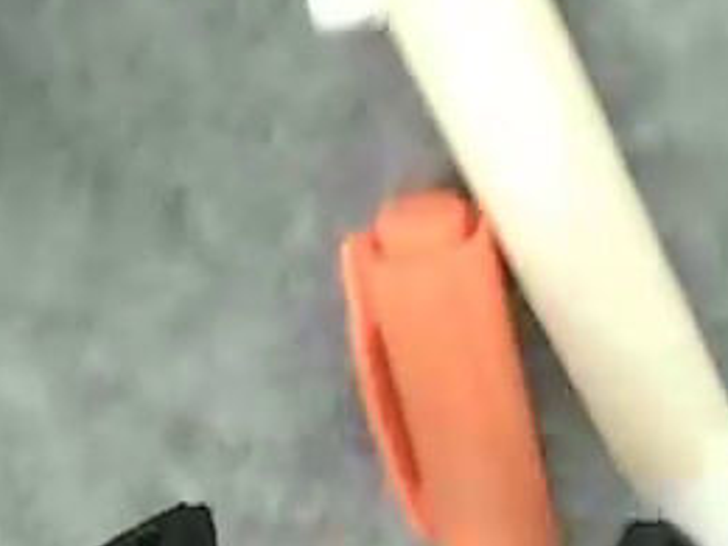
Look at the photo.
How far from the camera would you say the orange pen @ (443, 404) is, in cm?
around 12.6 cm
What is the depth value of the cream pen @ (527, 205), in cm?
around 11.5 cm
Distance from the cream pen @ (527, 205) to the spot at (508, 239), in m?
around 0.005 m
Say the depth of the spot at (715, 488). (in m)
around 0.130 m
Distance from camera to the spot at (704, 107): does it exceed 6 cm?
yep
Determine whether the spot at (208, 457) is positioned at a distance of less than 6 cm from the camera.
nope
